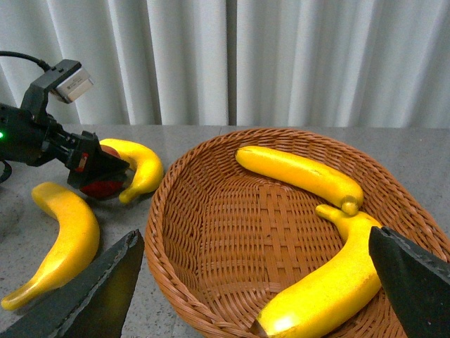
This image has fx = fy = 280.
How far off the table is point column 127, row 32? Its height is 19.1 cm.
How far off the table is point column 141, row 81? It's 9.2 cm up.
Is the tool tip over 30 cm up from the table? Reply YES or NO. NO
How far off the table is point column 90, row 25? Its height is 20.5 cm.
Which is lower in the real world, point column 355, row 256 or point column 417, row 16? It's point column 355, row 256.
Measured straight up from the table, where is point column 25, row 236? It's 0.0 cm up.
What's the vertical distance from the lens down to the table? It's 22.7 cm up.
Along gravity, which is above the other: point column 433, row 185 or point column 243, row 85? It's point column 243, row 85.
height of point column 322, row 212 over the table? Its height is 2.2 cm.
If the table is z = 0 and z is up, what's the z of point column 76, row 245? Its height is 3.4 cm.
